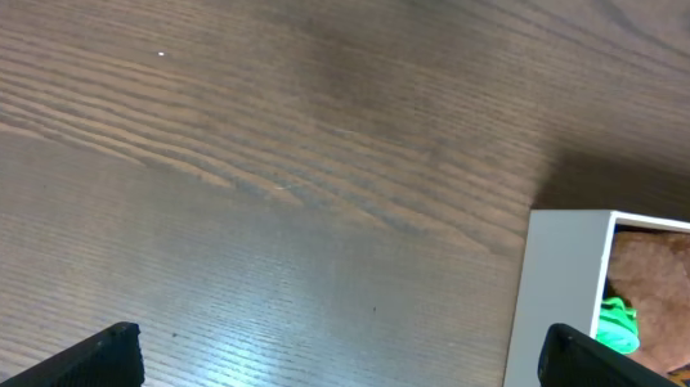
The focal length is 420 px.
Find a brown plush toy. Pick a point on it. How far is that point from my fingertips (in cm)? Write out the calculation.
Where the fingertips would meet: pixel (331, 346), depth: about 9.5 cm
Brown plush toy: pixel (662, 273), depth: about 27.7 cm
Forward = object depth - fingertip depth = 27.7 - 9.5 = 18.2 cm
Right of the fingertips: about 22.0 cm
Down from the fingertips: about 1.6 cm
Distance = sqrt(forward^2 + right^2 + down^2) = sqrt(18.2^2 + 22.0^2 + 1.6^2) = 28.6 cm
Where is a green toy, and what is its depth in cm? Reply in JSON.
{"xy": [617, 334], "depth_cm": 27.8}
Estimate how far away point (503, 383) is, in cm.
35.0
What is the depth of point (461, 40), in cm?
36.0
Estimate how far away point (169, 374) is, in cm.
33.9
